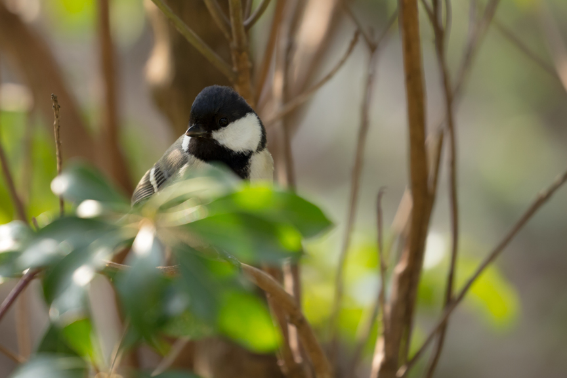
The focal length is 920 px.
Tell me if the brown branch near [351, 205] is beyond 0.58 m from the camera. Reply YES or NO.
NO.
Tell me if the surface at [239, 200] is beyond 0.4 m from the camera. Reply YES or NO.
NO.
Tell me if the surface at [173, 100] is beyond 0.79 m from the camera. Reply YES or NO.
NO.
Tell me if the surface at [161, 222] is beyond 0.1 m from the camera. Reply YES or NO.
YES.
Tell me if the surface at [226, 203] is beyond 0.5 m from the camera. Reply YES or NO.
NO.
